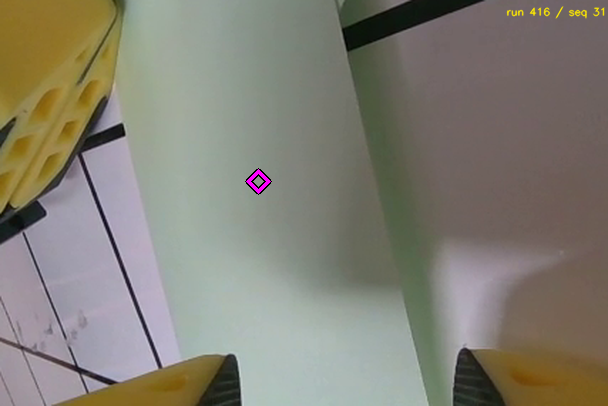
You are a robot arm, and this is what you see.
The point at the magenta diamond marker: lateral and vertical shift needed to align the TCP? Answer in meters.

Left: 0.020m / up: 0.013m

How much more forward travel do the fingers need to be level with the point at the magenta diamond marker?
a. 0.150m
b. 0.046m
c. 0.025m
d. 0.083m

b

